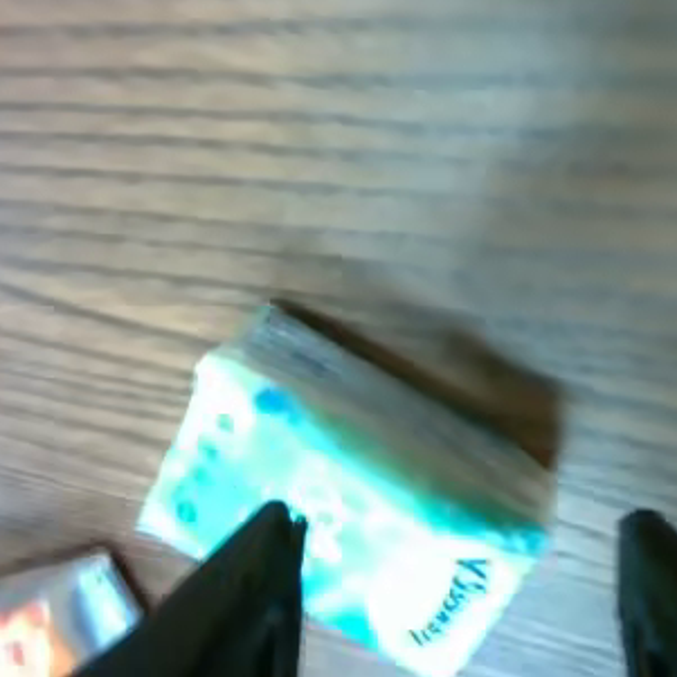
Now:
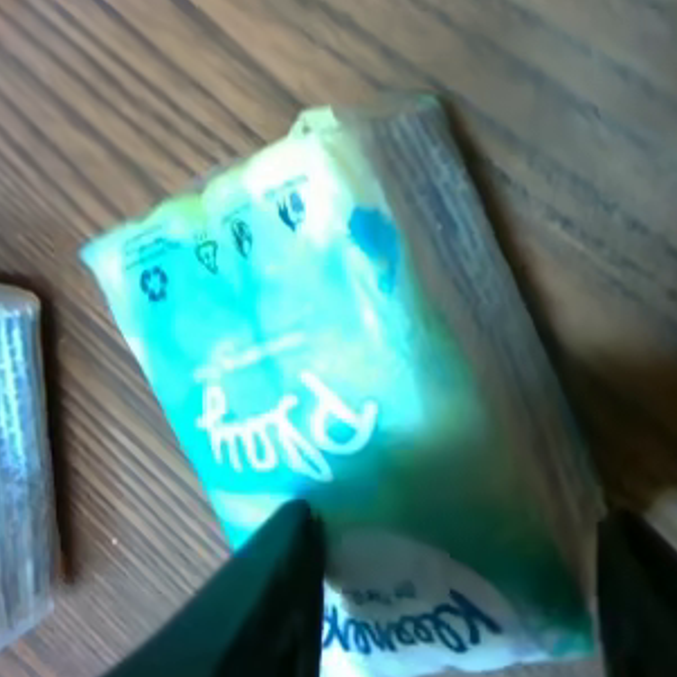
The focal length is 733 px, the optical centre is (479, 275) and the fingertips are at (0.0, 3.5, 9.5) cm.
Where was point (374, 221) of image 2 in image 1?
[269, 395]
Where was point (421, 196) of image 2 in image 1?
[289, 364]
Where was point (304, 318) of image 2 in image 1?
[267, 469]
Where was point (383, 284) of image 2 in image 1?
[292, 421]
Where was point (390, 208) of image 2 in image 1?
[274, 381]
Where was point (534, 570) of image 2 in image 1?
[480, 513]
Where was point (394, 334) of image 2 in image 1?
[315, 442]
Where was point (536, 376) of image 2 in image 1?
[421, 408]
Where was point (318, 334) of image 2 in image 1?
[279, 472]
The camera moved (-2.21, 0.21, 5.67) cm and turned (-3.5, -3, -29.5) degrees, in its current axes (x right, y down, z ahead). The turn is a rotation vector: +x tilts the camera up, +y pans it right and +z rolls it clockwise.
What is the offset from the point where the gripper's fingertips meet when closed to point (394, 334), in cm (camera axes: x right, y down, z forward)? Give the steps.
Match in image 1: (315, 442)
Lens distortion: small
Without the rotation = (315, 442) rotated by (3.5, 3, 29.5) degrees = (306, 305)
Disparity in x = 306 - 394 = -88 px
Pixels from centre = 306 - 479 = -173 px
Depth = (focal length × move right - pixels from centre × move ahead) / disparity = (733 × (-2.21) - (-173) × 5.67) / (-88) = (-1619.93 - (-980.91)) / (-88) = -639.02 / (-88) = 7.3 cm
Right of the camera = (x - centre x) × depth / focal length = (394 - 479) × 7.3 / 733 = -0.8 cm
Down from the camera = (y - centre y) × depth / focal length = (334 - 275) × 7.3 / 733 = 0.6 cm
From the fingertips = (right, down, depth) - fingertips = (-0.8, 0.6, 7.3) - (0.0, 3.5, 9.5) = (-0.8, -2.9, -2.2) cm
Between the fingers? no
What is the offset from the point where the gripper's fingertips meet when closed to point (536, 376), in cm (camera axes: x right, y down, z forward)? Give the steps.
Match in image 1: (421, 408)
Lens distortion: small
Without the rotation = (421, 408) rotated by (3.5, 3, 29.5) degrees = (412, 328)
Disparity in x = 412 - 536 = -124 px
Pixels from centre = 412 - 479 = -67 px
Depth = (focal length × move right - pixels from centre × move ahead) / disparity = (733 × (-2.21) - (-67) × 5.67) / (-124) = (-1619.93 - (-379.89)) / (-124) = -1240.04 / (-124) = 10.0 cm
Right of the camera = (x - centre x) × depth / focal length = (536 - 479) × 10.0 / 733 = 0.8 cm
Down from the camera = (y - centre y) × depth / focal length = (376 - 275) × 10.0 / 733 = 1.4 cm
From the fingertips = (right, down, depth) - fingertips = (0.8, 1.4, 10.0) - (0.0, 3.5, 9.5) = (0.8, -2.1, 0.5) cm
Between the fingers? maybe
